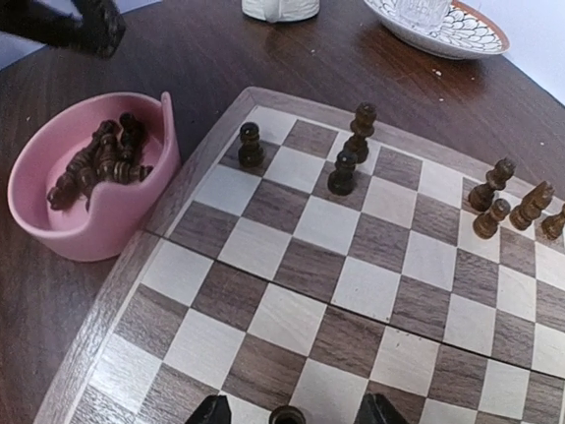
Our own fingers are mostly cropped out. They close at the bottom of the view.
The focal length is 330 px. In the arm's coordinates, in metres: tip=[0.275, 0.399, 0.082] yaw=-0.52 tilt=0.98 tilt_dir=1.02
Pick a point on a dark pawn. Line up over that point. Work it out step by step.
Dark pawn: pixel (342, 177)
Going straight down, the gripper lands at: (291, 415)
Gap right in the image ≈ 0.029 m
Gap up in the image ≈ 0.120 m
Image right, in the arm's axes = (cos(yaw), sin(yaw)) = (cos(-0.52), sin(-0.52)) = (0.868, -0.497)
Image up, in the arm's axes = (-sin(yaw), cos(yaw)) = (0.497, 0.868)
Move = gap right × image right + gap up × image up = 0.029 × (0.868, -0.497) + 0.120 × (0.497, 0.868) = (0.085, 0.090) m
Goal = tip + move = (0.275, 0.399) + (0.085, 0.090) = (0.360, 0.489) m
Distance to move = √(0.085² + 0.090²) = 0.124 m
Lined up before moving (within 0.02 m)? 0.124 ≥ 0.02, so no
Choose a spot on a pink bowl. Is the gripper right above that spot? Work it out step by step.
Pink bowl: pixel (93, 235)
Going straight down, the gripper lands at: (291, 415)
Gap right in the image ≈ -0.109 m
Gap up in the image ≈ 0.084 m
Image right, in the arm's axes = (cos(yaw), sin(yaw)) = (cos(-0.52), sin(-0.52)) = (0.868, -0.497)
Image up, in the arm's axes = (-sin(yaw), cos(yaw)) = (0.497, 0.868)
Move = gap right × image right + gap up × image up = -0.109 × (0.868, -0.497) + 0.084 × (0.497, 0.868) = (-0.053, 0.127) m
Goal = tip + move = (0.275, 0.399) + (-0.053, 0.127) = (0.222, 0.526) m
Distance to move = √((-0.053)² + 0.127²) = 0.138 m
Lined up (within 0.02 m)? 0.138 ≥ 0.02, so no
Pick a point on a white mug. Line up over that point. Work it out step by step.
White mug: pixel (272, 15)
Going straight down, the gripper lands at: (291, 415)
Gap right in the image ≈ -0.017 m
Gap up in the image ≈ 0.368 m
Image right, in the arm's axes = (cos(yaw), sin(yaw)) = (cos(-0.52), sin(-0.52)) = (0.868, -0.497)
Image up, in the arm's axes = (-sin(yaw), cos(yaw)) = (0.497, 0.868)
Move = gap right × image right + gap up × image up = -0.017 × (0.868, -0.497) + 0.368 × (0.497, 0.868) = (0.168, 0.328) m
Goal = tip + move = (0.275, 0.399) + (0.168, 0.328) = (0.443, 0.727) m
Distance to move = √(0.168² + 0.328²) = 0.369 m
Lined up before moving (within 0.02 m)? 0.369 ≥ 0.02, so no
